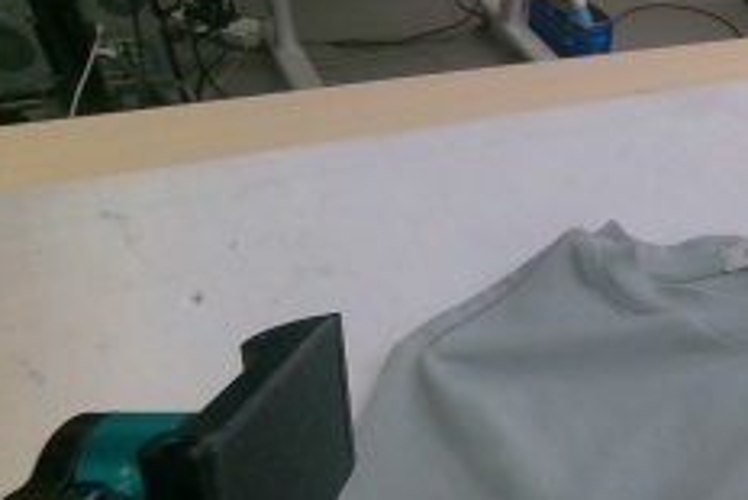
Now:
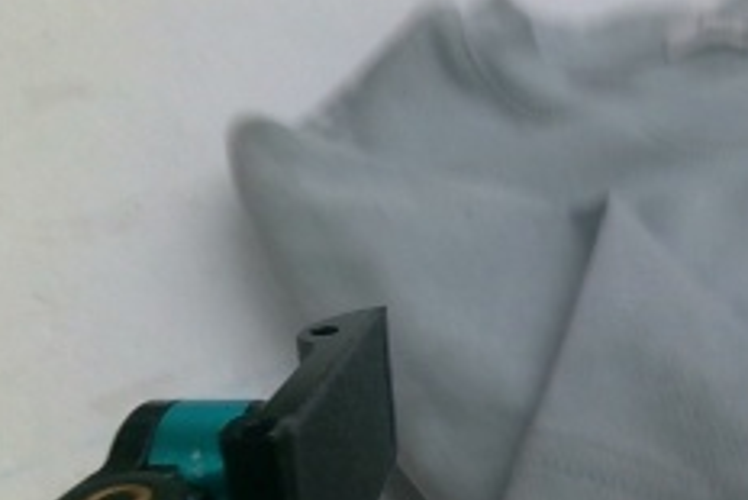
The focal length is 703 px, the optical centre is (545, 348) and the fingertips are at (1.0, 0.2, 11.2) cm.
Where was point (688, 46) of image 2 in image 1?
[739, 264]
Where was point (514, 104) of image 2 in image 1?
[620, 299]
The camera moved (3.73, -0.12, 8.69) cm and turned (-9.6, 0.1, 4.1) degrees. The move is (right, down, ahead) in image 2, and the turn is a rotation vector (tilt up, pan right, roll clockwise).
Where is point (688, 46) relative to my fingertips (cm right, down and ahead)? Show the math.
In image 1: (739, 264)
Lens distortion: small
With the camera's turn undone = (739, 264) rotated by (9.6, -0.1, -4.1) degrees = (734, 127)
Disparity in y = 127 - 46 = 81 px
Pixels from centre = 127 - 348 = -221 px
Depth = (focal length * move down - pixels from centre * move ahead) / disparity = (703 * (-0.12) - (-221) * 8.69) / 81 = (-84.36 - (-1920.49)) / 81 = 1836.13 / 81 = 22.7 cm
Right of the camera = (x - centre x) * depth / focal length = (688 - 545) * 22.7 / 703 = 4.6 cm
Down from the camera = (y - centre y) * depth / focal length = (46 - 348) * 22.7 / 703 = -9.8 cm
Offset = (right, down, depth) - fingertips = (4.6, -9.8, 22.7) - (1.0, 0.2, 11.2) = (3.6, -10.0, 11.5) cm
Between the fingers? no
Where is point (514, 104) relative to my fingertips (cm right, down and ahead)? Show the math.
In image 1: (620, 299)
Lens distortion: small
With the camera's turn undone = (620, 299) rotated by (9.6, -0.1, -4.1) degrees = (613, 173)
Disparity in x = 613 - 514 = 99 px
Pixels from centre = 613 - 545 = 68 px
Depth = (focal length * move right - pixels from centre * move ahead) / disparity = (703 * 3.73 - 68 * 8.69) / 99 = (2622.19 - 590.92) / 99 = 2031.27 / 99 = 20.5 cm
Right of the camera = (x - centre x) * depth / focal length = (514 - 545) * 20.5 / 703 = -0.9 cm
Down from the camera = (y - centre y) * depth / focal length = (104 - 348) * 20.5 / 703 = -7.1 cm
Offset = (right, down, depth) - fingertips = (-0.9, -7.1, 20.5) - (1.0, 0.2, 11.2) = (-1.9, -7.3, 9.3) cm
Between the fingers? no
